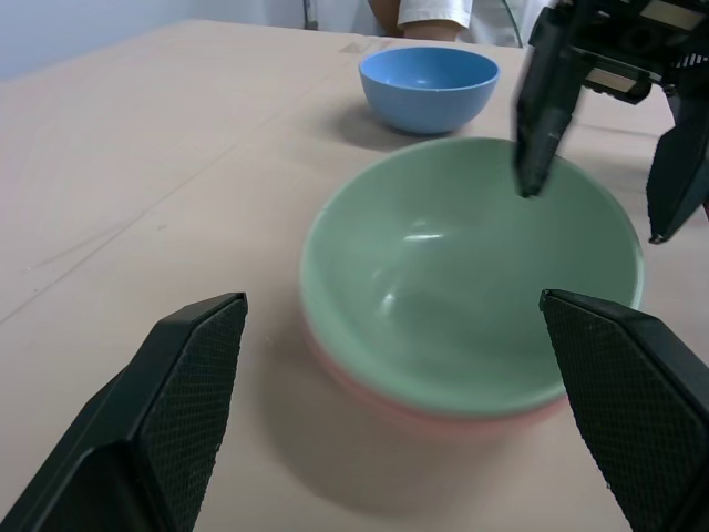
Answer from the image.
**Question:** What's the camera's distance to pixel column 604, row 468? A rough figure will do.
**Answer:** I'd estimate 3 inches.

**Question:** Find the distance between pixel column 144, row 356 and the camera. A rough figure will do.
**Answer:** It's roughly 3 inches from the lens.

**Question:** If you measured straight from pixel column 577, row 412 to pixel column 332, row 140 with a ruler, what would you get? A rough figure will do.
**Answer:** I'd say 15 inches.

